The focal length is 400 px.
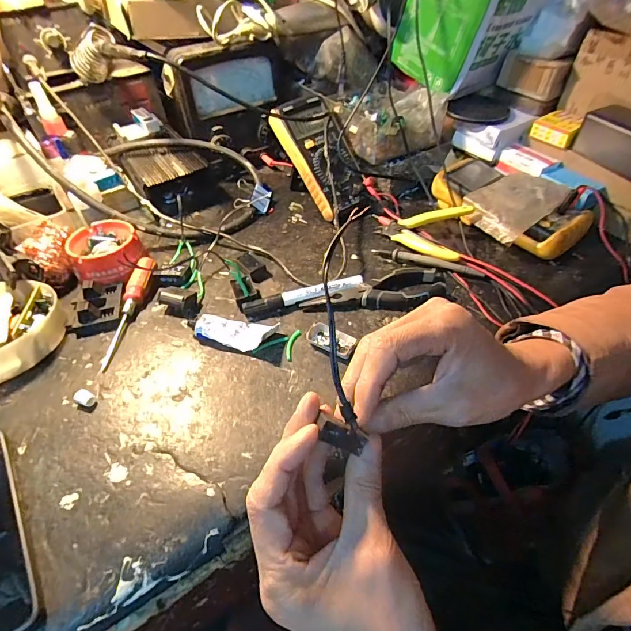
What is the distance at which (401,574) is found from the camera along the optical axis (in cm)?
21.3

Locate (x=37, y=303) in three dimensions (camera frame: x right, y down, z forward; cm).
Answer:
(-28.8, -1.3, 41.4)

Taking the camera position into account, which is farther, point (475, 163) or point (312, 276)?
point (475, 163)

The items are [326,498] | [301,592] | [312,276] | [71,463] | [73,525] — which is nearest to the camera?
[301,592]

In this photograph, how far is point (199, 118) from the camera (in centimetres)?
59.9

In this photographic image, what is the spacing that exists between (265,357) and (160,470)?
13.7 centimetres

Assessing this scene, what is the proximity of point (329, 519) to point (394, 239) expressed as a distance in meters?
0.364

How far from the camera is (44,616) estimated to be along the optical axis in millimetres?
256

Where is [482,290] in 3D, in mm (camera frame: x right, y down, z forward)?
(192, -29, 459)

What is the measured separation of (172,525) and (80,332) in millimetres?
241

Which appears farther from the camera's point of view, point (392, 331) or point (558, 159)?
point (558, 159)

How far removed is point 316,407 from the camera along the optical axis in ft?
0.776

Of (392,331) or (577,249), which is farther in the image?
(577,249)

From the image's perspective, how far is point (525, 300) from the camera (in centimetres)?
43.7

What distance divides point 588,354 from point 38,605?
1.365 ft

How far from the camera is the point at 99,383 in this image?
384 millimetres

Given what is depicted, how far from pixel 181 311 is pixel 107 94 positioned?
0.432 meters

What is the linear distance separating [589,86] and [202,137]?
540mm

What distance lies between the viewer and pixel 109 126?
2.130 feet

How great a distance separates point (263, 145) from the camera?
0.666 meters

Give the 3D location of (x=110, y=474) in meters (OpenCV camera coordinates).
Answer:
(-0.165, 0.127, 0.320)

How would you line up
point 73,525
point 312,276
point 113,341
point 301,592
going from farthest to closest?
point 312,276
point 113,341
point 73,525
point 301,592

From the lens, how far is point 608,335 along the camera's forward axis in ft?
1.000
